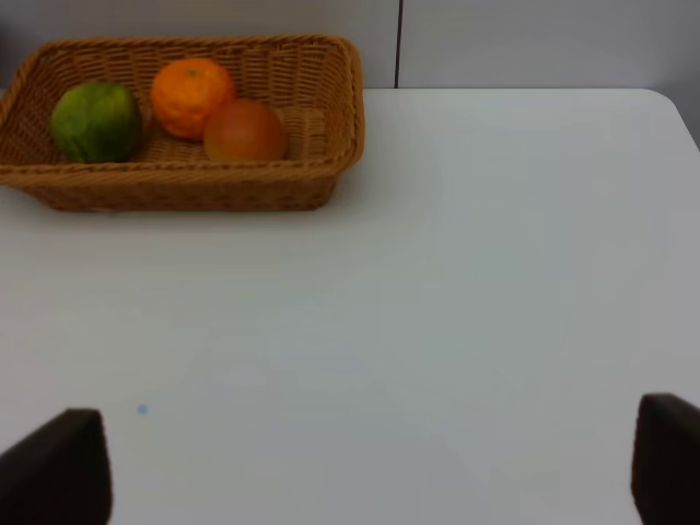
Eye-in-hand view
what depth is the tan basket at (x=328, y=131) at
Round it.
About 0.59 metres

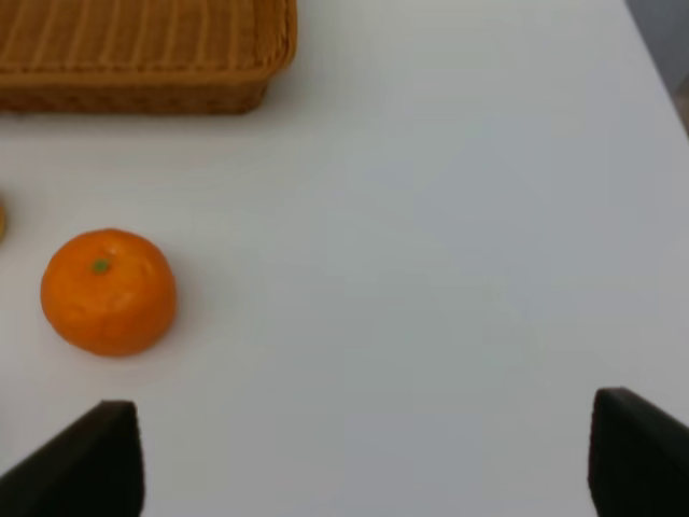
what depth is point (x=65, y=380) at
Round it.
About 0.37 metres

